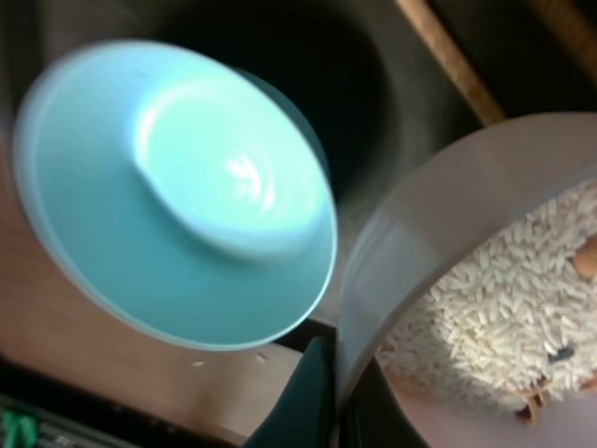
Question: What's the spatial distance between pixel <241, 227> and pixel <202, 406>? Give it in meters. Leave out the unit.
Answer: 0.150

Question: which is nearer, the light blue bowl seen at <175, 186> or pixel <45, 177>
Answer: pixel <45, 177>

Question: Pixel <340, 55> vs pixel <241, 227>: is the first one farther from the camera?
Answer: Nope

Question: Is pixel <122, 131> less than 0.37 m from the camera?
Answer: Yep

